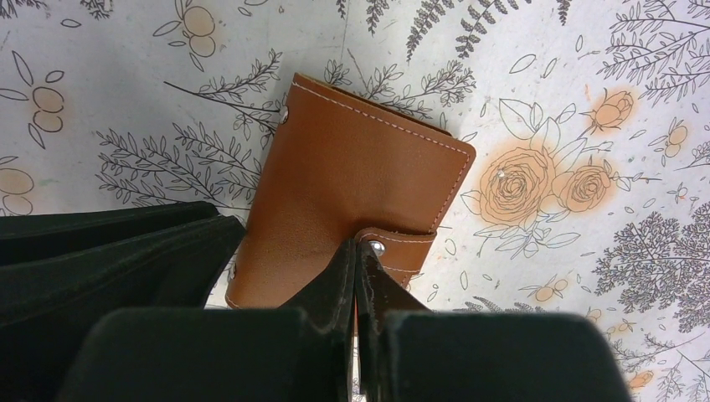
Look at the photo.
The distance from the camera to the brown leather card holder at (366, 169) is 14.2 cm.
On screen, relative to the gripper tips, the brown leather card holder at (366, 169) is higher.
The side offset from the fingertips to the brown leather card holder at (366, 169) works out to 0.4 cm to the right.
